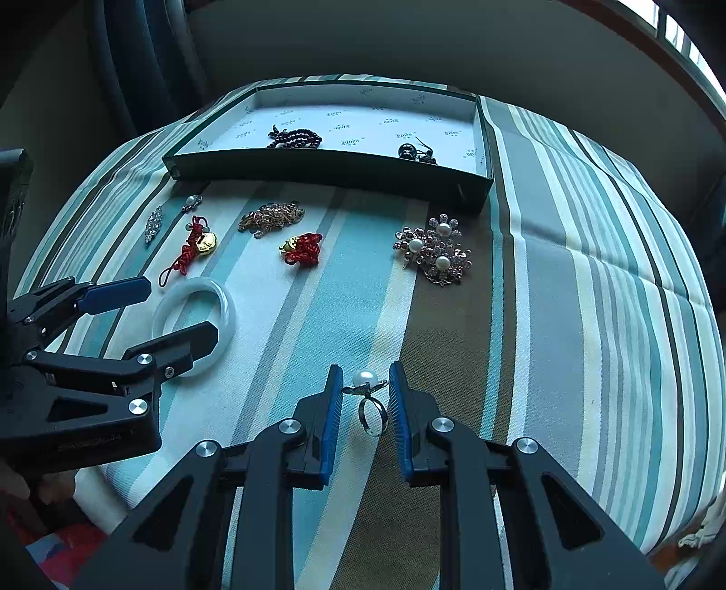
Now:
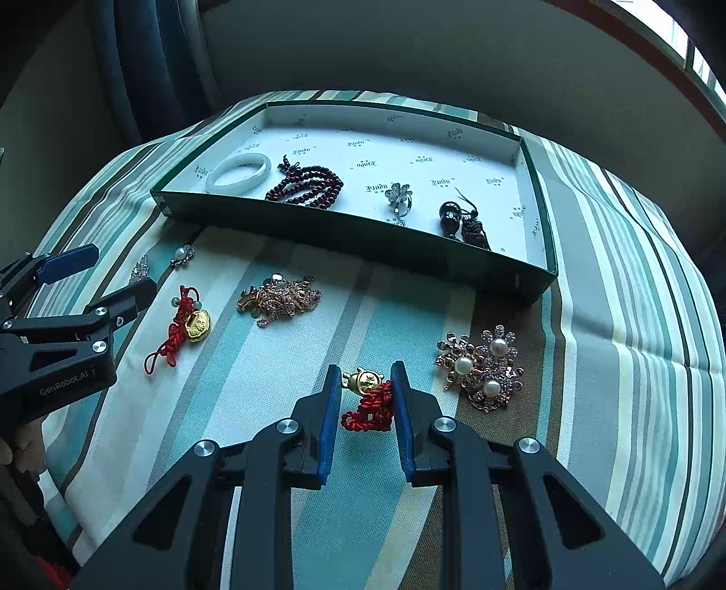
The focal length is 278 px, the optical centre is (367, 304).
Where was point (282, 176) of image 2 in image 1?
[272, 140]
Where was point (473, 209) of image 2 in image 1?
[428, 150]
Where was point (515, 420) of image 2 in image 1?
[469, 294]
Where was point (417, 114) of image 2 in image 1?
[388, 86]
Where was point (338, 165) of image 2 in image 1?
[318, 129]
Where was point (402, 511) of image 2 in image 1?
[372, 367]
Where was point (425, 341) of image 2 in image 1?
[387, 236]
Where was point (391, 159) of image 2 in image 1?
[363, 122]
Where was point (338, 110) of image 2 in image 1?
[320, 89]
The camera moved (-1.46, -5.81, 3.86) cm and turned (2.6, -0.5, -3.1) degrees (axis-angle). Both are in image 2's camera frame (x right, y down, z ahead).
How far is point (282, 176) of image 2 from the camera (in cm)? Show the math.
In image 1: (272, 140)
Lens distortion: too large to triangulate
Depth by eye: about 23.1 cm
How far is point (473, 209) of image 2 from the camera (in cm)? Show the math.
In image 1: (428, 150)
Lens distortion: too large to triangulate
Depth by eye: about 20.8 cm
